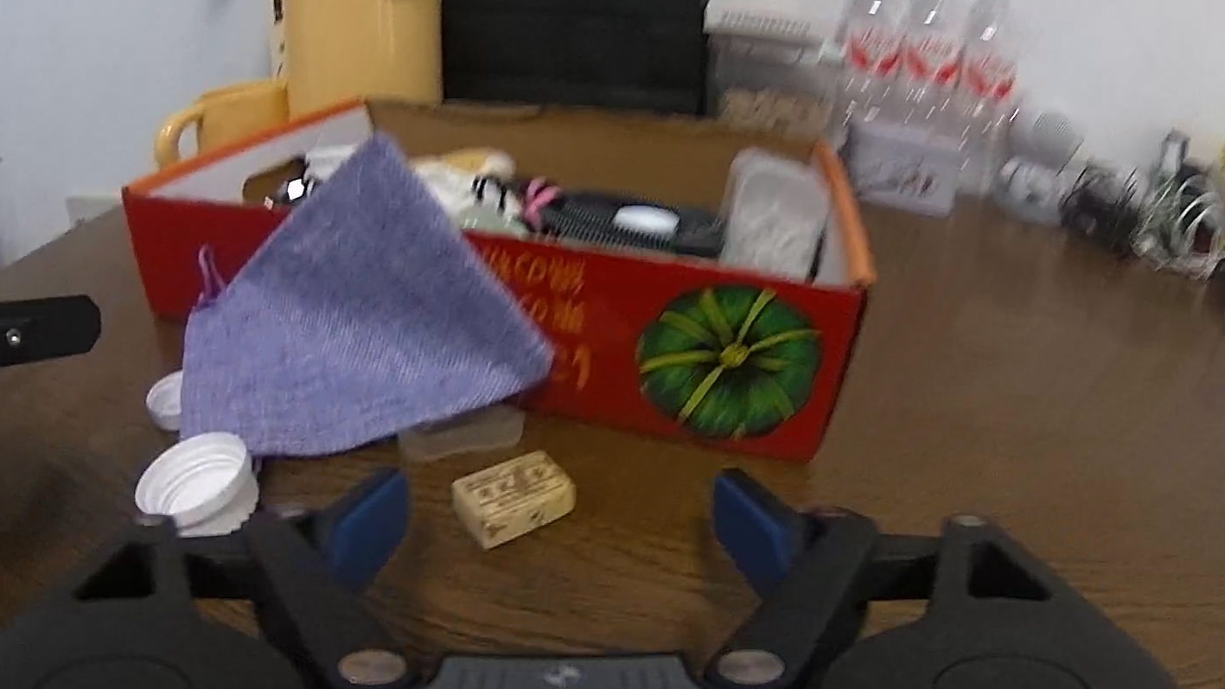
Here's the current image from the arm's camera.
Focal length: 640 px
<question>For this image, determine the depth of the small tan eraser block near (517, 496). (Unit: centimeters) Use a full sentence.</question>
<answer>Seen from the camera, the small tan eraser block near (517, 496) lies at a depth of 18.4 cm.</answer>
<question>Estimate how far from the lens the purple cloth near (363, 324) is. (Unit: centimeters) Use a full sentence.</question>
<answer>The z-distance from the camera to the purple cloth near (363, 324) is 23.1 cm.</answer>
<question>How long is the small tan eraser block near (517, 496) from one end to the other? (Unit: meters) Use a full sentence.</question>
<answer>The length of the small tan eraser block near (517, 496) is about 0.034 m.</answer>
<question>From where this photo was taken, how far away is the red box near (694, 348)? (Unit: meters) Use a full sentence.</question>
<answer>Relative to the camera, the red box near (694, 348) sits at a depth of 0.202 m.</answer>
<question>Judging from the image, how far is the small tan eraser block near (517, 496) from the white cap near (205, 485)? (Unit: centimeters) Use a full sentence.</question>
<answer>The estimated distance from the white cap near (205, 485) to the small tan eraser block near (517, 496) is 9.6 cm.</answer>
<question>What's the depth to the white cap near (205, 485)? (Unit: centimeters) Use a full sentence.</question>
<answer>The white cap near (205, 485) has a depth from the camera of 16.9 cm.</answer>
